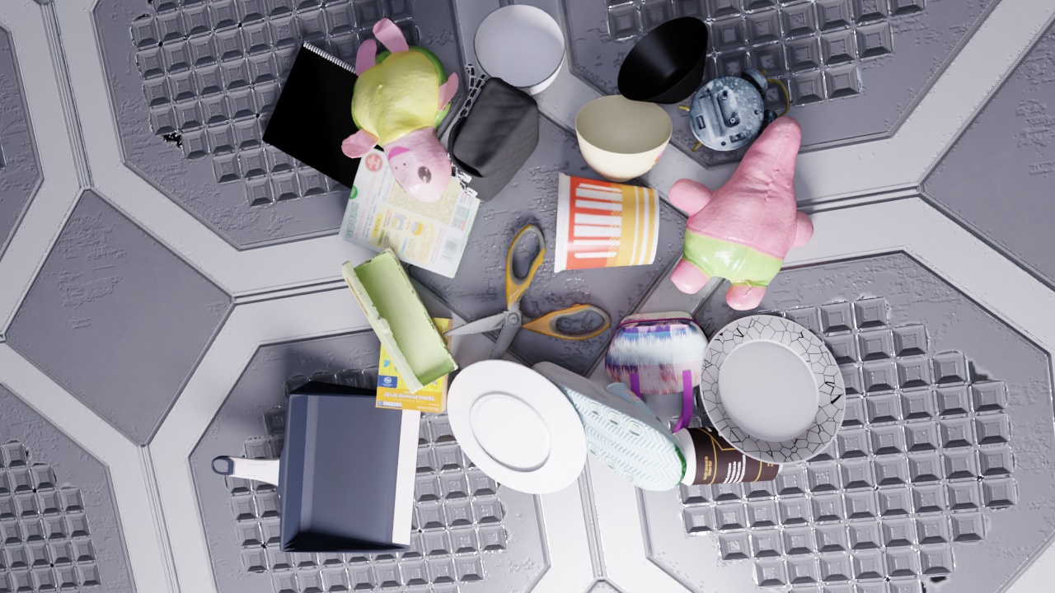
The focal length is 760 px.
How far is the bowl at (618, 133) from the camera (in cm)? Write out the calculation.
Edge pixels: (574, 128), (673, 128)
Physical size ≈ 12.2 cm
Size in the image = 673 − 574 = 99 px
Distance = focal length × physical size ÷ size in the image = 760 × 12.2 ÷ 99 = 93.7 cm
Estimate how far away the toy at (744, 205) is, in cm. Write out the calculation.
Edge pixels: (757, 138), (757, 307)
Physical size ≈ 20.6 cm
Size in the image = 307 − 138 = 169 px
Distance = focal length × physical size ÷ size in the image = 760 × 20.6 ÷ 169 = 92.6 cm
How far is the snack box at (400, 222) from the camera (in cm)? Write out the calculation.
Edge pixels: (350, 191), (469, 233)
Physical size ≈ 17.1 cm
Size in the image = √((469 − 350)² + (233 − 191)²) = 126 px
Distance = focal length × physical size ÷ size in the image = 760 × 17.1 ÷ 126 = 103.1 cm
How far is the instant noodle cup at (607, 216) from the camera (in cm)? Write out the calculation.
Edge pixels: (556, 222), (659, 222)
Physical size ≈ 12.9 cm
Size in the image = 659 − 556 = 103 px
Distance = focal length × physical size ÷ size in the image = 760 × 12.9 ÷ 103 = 95.2 cm
